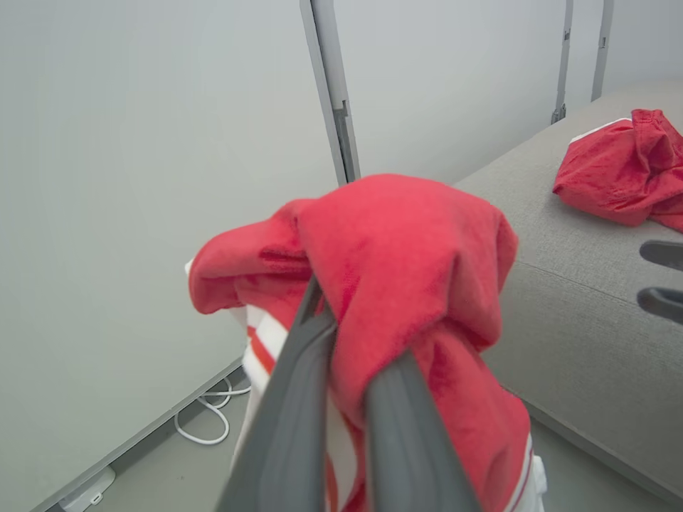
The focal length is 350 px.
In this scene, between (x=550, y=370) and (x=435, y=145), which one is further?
(x=435, y=145)

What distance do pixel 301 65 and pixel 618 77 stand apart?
4.023 ft

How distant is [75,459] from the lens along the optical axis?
615mm

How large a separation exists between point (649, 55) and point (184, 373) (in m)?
1.66

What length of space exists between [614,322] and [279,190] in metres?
0.59

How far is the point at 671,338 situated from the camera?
0.33m

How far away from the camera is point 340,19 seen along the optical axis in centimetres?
67.6

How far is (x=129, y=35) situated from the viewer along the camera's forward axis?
1.572 ft

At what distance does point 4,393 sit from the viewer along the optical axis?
20.37 inches

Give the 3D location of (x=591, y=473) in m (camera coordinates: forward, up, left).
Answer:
(0.516, -0.337, -0.386)

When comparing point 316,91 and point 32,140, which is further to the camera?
point 316,91

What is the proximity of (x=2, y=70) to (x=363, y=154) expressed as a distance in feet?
2.08

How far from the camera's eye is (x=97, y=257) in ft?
1.79

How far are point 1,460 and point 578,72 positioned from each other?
193.4 cm

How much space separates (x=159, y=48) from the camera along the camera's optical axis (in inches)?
20.00

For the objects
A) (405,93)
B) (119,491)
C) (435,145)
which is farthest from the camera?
(435,145)

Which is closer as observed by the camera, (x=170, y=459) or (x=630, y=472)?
(x=630, y=472)

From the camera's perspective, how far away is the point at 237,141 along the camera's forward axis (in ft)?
2.07

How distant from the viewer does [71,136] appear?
18.78 inches

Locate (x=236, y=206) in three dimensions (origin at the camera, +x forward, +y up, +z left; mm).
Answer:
(666, 95, 198)

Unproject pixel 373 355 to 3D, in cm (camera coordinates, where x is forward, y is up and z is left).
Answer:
(7.1, -2.0, -0.7)

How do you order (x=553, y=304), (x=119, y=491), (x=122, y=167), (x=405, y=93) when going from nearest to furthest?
(x=553, y=304)
(x=122, y=167)
(x=119, y=491)
(x=405, y=93)

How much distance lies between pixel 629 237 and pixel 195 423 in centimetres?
84.5
